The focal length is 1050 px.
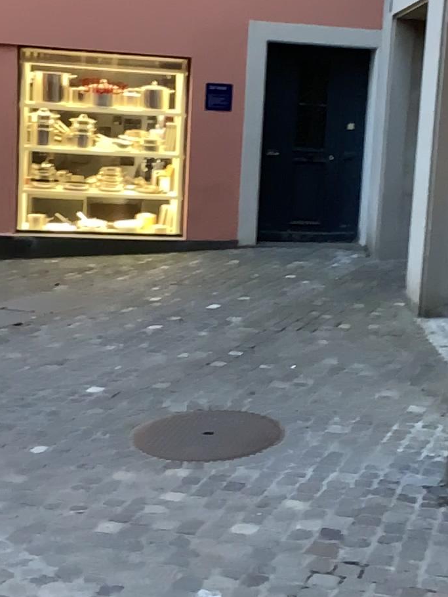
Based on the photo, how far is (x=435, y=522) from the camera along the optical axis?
393cm

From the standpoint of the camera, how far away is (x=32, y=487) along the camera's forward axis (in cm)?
432

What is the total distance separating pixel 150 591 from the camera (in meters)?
3.41

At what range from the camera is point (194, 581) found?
3479 mm

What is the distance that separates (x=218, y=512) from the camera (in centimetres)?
406
